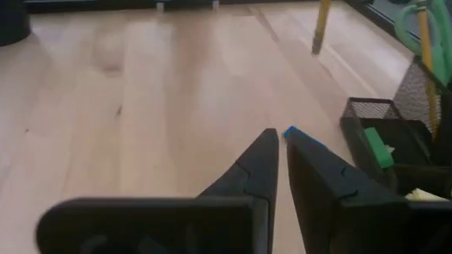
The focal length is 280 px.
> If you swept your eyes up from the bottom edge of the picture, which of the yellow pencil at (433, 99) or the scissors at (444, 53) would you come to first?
the yellow pencil
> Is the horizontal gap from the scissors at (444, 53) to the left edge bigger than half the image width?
yes
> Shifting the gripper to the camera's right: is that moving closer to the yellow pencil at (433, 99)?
yes
